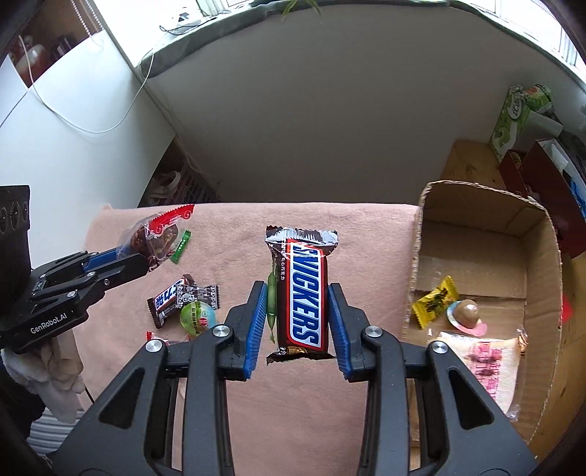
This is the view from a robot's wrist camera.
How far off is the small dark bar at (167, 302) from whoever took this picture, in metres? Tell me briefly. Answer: Close to 0.227 meters.
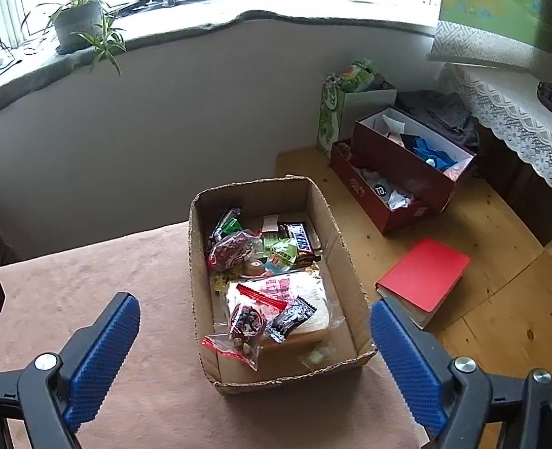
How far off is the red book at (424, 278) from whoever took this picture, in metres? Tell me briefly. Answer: Close to 0.634 meters.
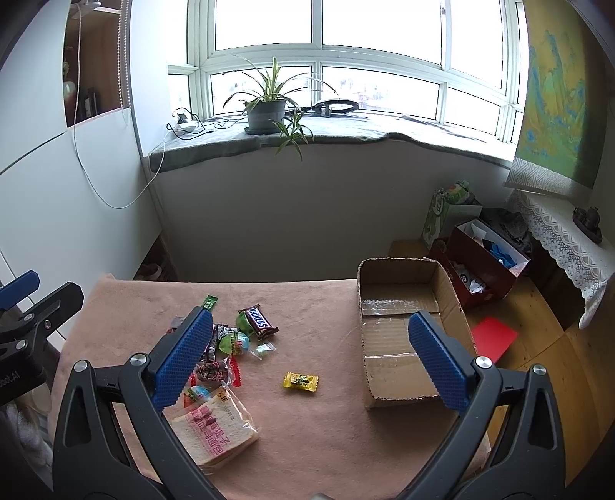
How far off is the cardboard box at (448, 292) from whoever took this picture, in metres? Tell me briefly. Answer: Close to 0.366 meters.
